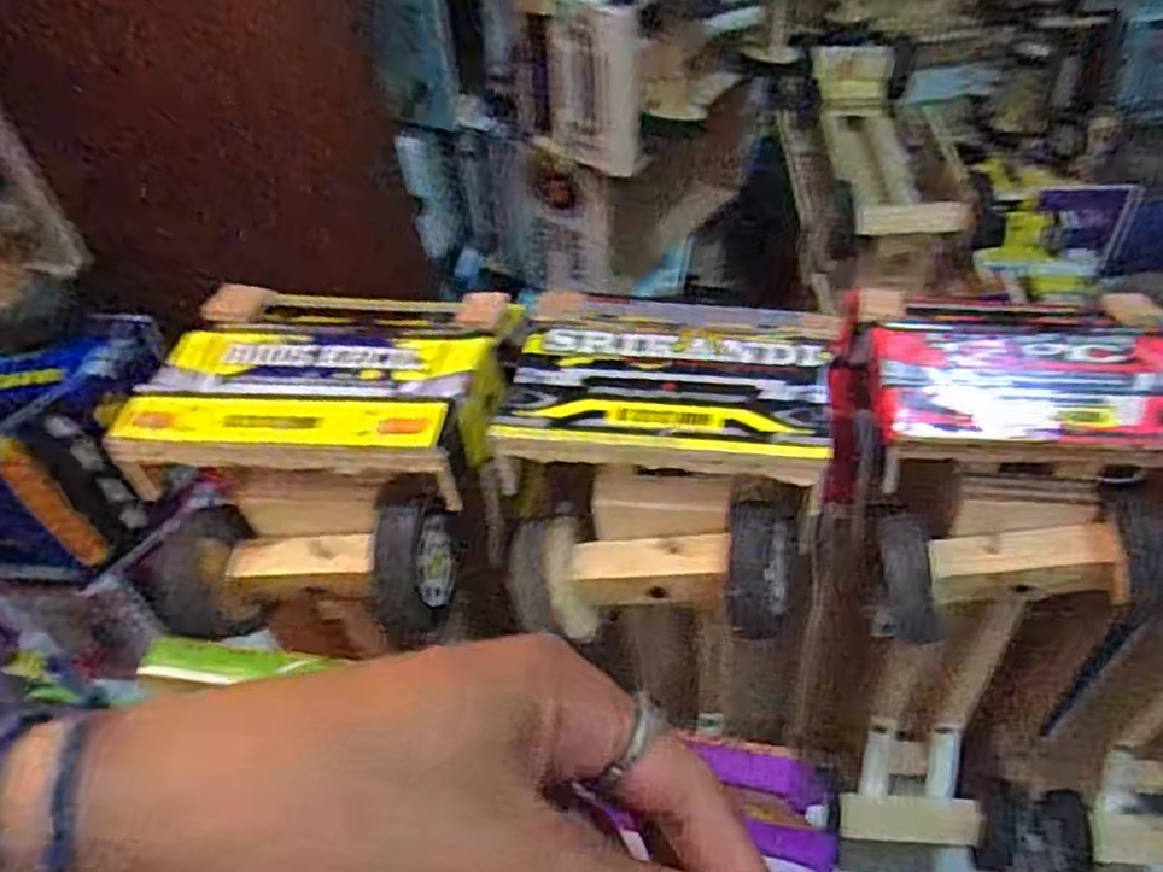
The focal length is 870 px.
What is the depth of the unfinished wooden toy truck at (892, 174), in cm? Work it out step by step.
Endpoints: (840, 42), (840, 309)
Physical span ≈ 25.6 cm
Span in the image = 309 − 42 = 267 px
Depth = focal length × physical span / span in the image = 870 × 25.6 / 267 = 83.4 cm
